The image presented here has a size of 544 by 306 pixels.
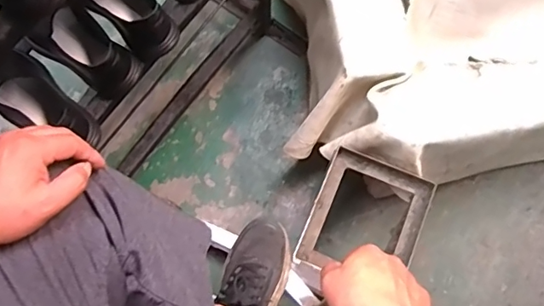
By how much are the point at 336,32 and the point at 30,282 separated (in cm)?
66.2

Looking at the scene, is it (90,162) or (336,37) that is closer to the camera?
(90,162)

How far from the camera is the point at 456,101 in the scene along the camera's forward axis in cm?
88.1

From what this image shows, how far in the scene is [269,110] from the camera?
1.23 meters

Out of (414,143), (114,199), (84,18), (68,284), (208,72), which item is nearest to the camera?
(68,284)

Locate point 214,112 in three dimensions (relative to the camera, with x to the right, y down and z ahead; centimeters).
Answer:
(-14.0, -10.1, 122.7)

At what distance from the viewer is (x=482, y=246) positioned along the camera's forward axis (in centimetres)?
115.3

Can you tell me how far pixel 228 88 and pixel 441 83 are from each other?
54.5 cm

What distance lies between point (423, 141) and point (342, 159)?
0.15m

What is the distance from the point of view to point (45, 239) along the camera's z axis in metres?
0.45

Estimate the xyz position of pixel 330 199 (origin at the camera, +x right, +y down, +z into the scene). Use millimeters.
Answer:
(104, 81, 912)

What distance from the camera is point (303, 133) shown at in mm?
990

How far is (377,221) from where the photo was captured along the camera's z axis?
1.15m

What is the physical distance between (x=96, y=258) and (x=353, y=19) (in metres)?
0.65

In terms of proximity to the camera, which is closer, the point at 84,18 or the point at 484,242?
the point at 84,18

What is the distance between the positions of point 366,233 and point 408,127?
1.119 feet

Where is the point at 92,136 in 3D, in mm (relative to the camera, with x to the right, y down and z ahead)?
(-275, -26, 775)

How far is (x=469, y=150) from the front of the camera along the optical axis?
0.93m

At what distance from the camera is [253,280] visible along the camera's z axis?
2.548ft

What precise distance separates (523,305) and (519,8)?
25.15 inches

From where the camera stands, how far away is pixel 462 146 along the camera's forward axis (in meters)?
0.89

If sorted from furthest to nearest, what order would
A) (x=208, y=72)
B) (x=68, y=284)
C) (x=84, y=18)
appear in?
(x=208, y=72) > (x=84, y=18) > (x=68, y=284)
